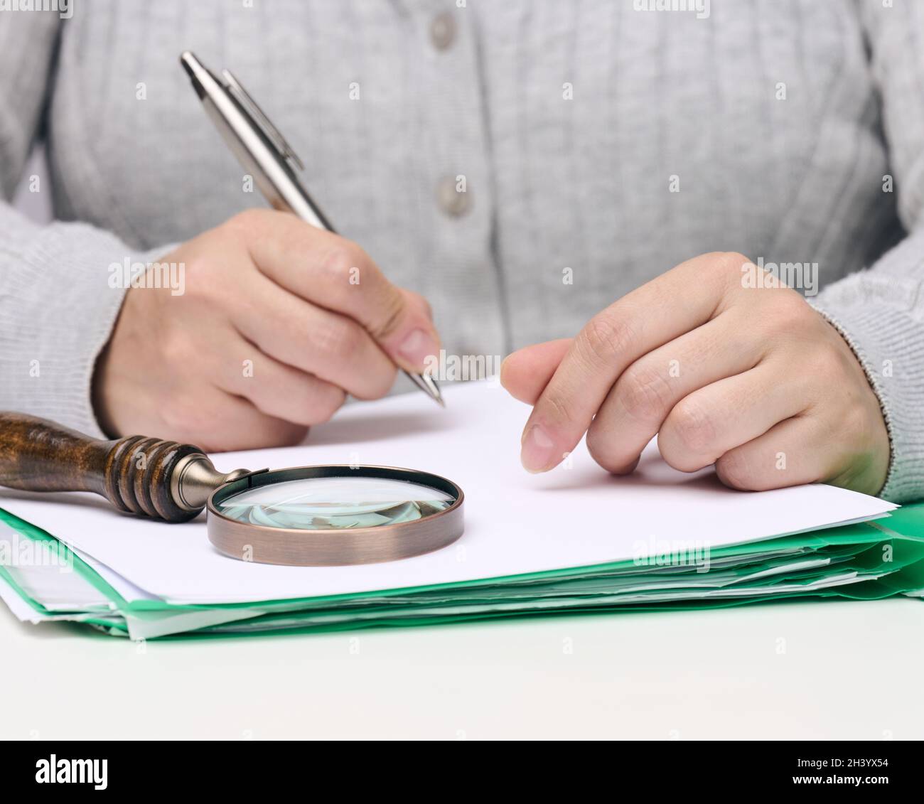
**Question:** What does the pen clip at (261,119) measure across? Tell me briefly.
**Answer:** Close to 4 millimeters.

**Question:** Camera-to-metal pen at (265,156) range? Tell me briefly.
**Answer:** About 482 millimeters.

**Question:** Range to the brass rim of magnifier at (335,539)? Tell me briefly.
**Answer:** 337 millimeters or so.

**Question:** Could you tell me how long the magnifying glass lens at (333,504) is in the real world? Tell me briefly.
**Answer:** 60 millimeters or so.

